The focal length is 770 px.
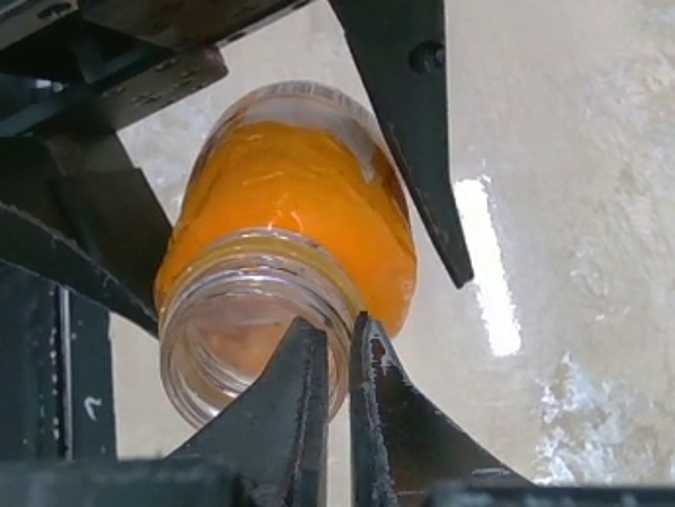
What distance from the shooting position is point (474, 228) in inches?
18.61

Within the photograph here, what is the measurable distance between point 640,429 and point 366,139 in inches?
12.07

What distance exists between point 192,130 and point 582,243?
265 millimetres

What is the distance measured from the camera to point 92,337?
0.484 m

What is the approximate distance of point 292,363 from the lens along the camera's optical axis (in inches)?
4.59

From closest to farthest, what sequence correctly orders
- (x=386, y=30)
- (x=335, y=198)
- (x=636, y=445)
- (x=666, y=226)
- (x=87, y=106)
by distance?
(x=386, y=30) < (x=335, y=198) < (x=87, y=106) < (x=636, y=445) < (x=666, y=226)

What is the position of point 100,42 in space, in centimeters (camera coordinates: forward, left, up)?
(17.2, 5.3, 4.7)

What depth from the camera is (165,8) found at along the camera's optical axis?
145 millimetres

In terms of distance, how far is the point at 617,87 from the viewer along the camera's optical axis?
0.492m

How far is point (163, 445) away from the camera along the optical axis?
45.3cm

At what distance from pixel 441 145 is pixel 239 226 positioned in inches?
1.95

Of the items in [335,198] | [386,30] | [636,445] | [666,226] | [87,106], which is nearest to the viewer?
[386,30]

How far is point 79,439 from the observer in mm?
463

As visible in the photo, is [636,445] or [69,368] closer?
[636,445]

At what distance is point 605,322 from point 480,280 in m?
0.075

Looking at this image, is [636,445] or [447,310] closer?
[636,445]

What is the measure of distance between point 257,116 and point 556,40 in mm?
380

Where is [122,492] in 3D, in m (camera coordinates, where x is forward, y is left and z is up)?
(0.033, 0.009, -0.010)

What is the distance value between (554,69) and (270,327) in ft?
1.349

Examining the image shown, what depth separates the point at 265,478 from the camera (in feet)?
0.246

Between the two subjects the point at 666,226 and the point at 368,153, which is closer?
the point at 368,153

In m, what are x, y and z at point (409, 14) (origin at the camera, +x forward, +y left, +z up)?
(0.142, -0.013, 0.044)

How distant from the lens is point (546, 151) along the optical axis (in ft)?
1.586
